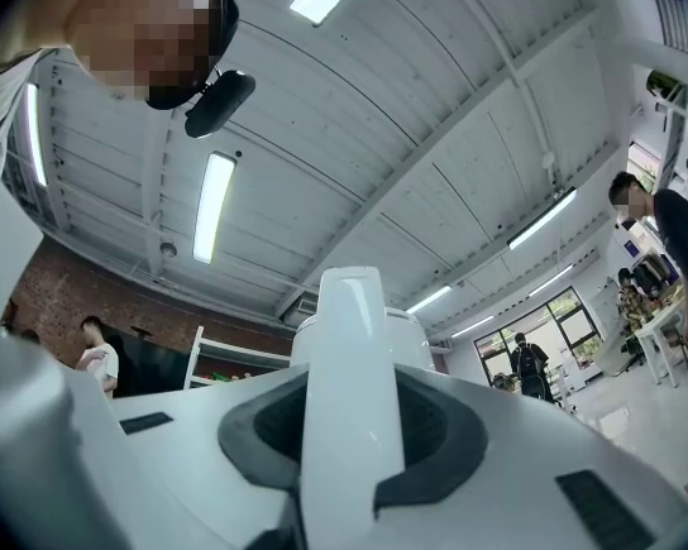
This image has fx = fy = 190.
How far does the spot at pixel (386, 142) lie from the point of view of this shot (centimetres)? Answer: About 145.4cm
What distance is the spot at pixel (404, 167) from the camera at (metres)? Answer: About 1.540m
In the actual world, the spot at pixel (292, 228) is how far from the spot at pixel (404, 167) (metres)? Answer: About 1.381m
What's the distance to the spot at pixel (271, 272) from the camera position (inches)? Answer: About 108.3in
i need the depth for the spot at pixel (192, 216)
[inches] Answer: About 75.2in
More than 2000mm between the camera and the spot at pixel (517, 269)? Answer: Yes
